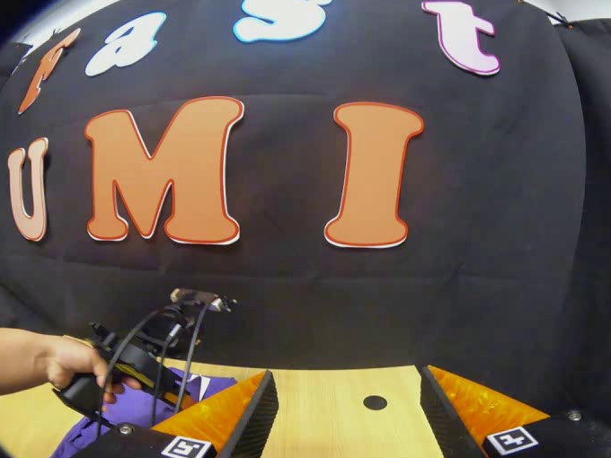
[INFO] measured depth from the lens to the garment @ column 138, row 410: 417 mm
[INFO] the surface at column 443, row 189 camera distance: 520 mm
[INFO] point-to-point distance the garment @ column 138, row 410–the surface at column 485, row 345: 893 mm
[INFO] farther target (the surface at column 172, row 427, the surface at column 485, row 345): The surface at column 485, row 345
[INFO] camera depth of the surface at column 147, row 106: 456 mm
